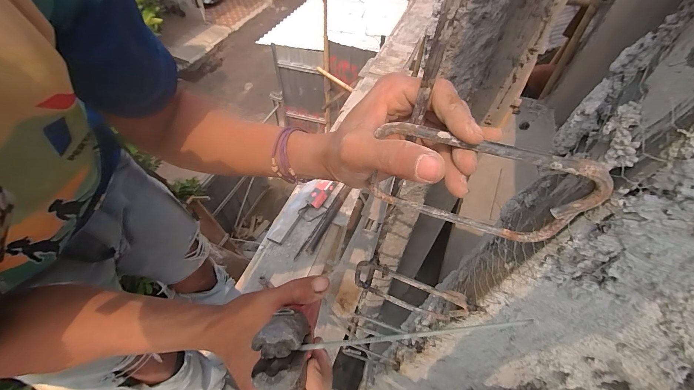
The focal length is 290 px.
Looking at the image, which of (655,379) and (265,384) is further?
(655,379)

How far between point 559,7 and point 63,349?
0.930 meters

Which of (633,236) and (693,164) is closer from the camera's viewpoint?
(693,164)

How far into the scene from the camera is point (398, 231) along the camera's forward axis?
2.997 feet

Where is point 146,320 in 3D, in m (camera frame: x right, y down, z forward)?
(-0.185, 0.116, 0.272)

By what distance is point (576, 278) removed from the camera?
25.0cm

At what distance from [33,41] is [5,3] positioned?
0.021 meters

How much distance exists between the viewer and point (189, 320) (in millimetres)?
266

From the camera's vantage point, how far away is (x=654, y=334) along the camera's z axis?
9.31 inches

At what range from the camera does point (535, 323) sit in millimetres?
317

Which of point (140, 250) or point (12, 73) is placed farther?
point (140, 250)

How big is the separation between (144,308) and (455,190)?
0.983 ft

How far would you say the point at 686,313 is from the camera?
0.696 feet

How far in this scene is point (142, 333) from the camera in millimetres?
266

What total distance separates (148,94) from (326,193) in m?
1.217

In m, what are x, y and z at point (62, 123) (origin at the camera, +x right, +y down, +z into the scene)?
(-0.201, -0.051, 0.208)

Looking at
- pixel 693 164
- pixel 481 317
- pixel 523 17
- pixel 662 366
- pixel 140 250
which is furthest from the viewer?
pixel 523 17

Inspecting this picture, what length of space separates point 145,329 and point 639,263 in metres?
0.399

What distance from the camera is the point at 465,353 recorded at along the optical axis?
0.473 meters

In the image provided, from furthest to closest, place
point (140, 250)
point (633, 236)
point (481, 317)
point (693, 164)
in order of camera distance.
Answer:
point (140, 250) > point (481, 317) > point (633, 236) > point (693, 164)

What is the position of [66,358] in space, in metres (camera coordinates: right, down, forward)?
(-0.263, 0.154, 0.276)

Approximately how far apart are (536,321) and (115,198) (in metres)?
0.589

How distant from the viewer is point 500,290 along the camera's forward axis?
1.001ft
